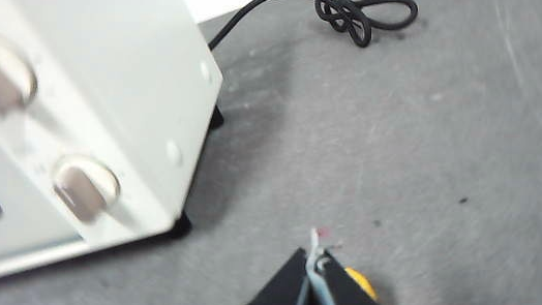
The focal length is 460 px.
How far into the scene is the coil at (357, 14), counting from the camera in centimeters? Just the number.
47.6
Quick one: in the hand's frame, is the coil at (357, 14) up or down from the tool line, and how far in centimeters? Just the number. Use signs: + is up.
4.6
Give the lateral move that would center the gripper on the coil at (357, 14). Measure in centimeters. Just the number. Count right as positive.
4.5
